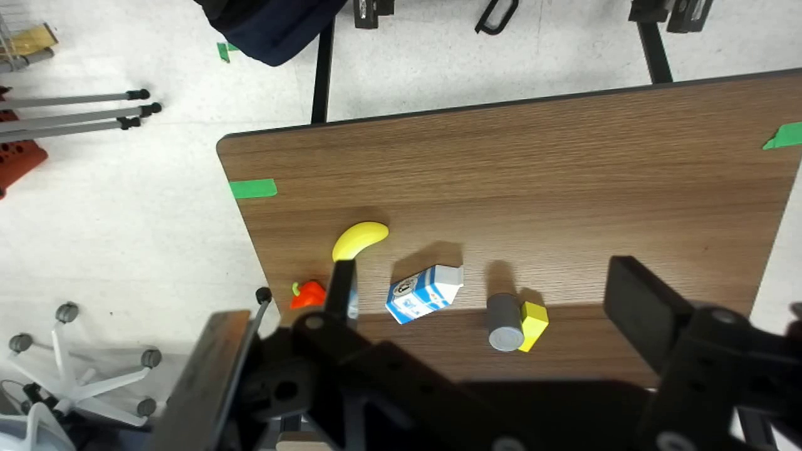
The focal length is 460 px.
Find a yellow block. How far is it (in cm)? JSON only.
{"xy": [533, 312], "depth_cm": 60.1}
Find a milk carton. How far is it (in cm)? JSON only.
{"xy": [424, 293], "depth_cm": 57.6}
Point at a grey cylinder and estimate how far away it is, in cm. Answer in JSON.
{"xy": [505, 334], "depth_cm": 56.6}
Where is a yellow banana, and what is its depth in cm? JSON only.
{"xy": [366, 232], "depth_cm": 56.5}
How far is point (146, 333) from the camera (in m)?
2.021
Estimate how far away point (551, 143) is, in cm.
49.8
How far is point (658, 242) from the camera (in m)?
0.547
